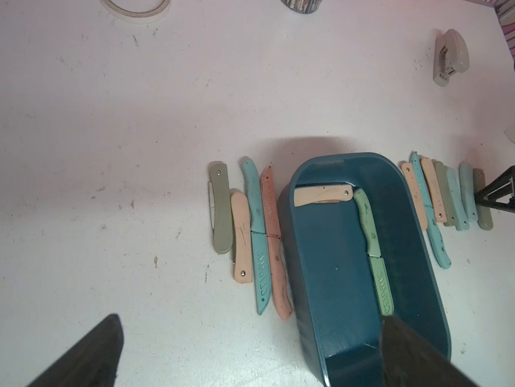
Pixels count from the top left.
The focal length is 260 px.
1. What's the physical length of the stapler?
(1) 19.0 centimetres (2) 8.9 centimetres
2
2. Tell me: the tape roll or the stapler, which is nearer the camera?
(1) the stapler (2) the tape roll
2
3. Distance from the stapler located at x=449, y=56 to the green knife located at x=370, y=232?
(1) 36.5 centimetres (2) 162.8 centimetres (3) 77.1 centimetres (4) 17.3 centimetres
1
